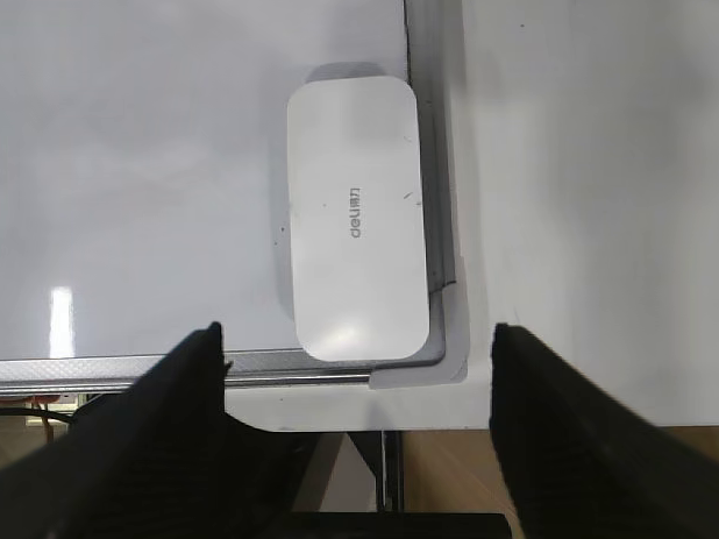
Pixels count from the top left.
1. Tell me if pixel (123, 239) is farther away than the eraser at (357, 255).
Yes.
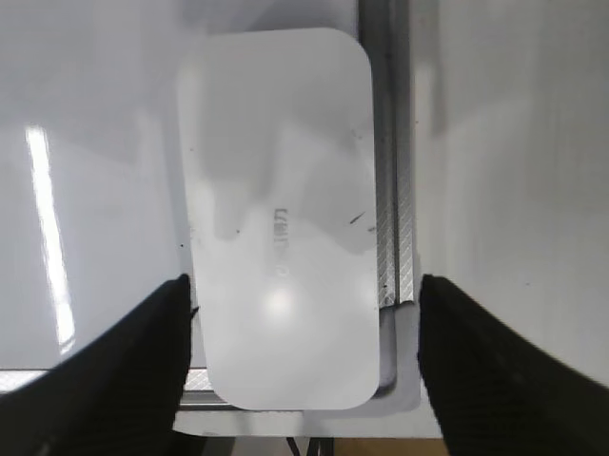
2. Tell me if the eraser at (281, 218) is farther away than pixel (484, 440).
Yes.
